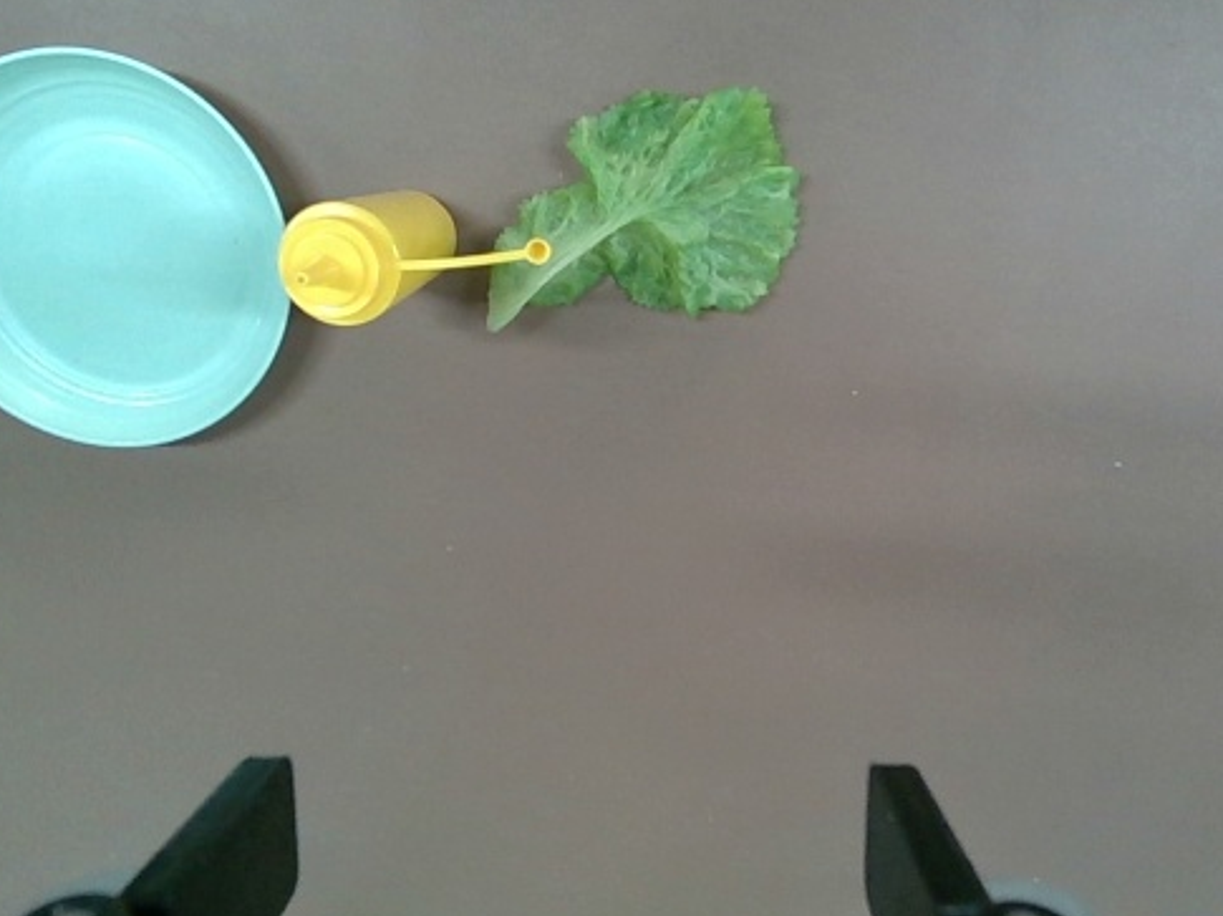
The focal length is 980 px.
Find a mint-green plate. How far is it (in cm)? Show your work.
Location: (84, 218)
Endpoints: (90, 51), (90, 442)
Apparent size = 442 - 51 = 391 px
True size ≈ 19.9 cm
Distance = focal length × true size / apparent size = 980 × 19.9 / 391 = 49.9 cm
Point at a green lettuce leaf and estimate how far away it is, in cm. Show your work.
Location: (684, 210)
Endpoints: (519, 214), (796, 193)
Apparent size = √((796 - 519)² + (214 - 193)²) = 278 px
True size ≈ 14.0 cm
Distance = focal length × true size / apparent size = 980 × 14.0 / 278 = 49.4 cm
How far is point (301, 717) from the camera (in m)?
0.590
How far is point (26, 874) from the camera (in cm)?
62.2
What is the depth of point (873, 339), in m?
0.523
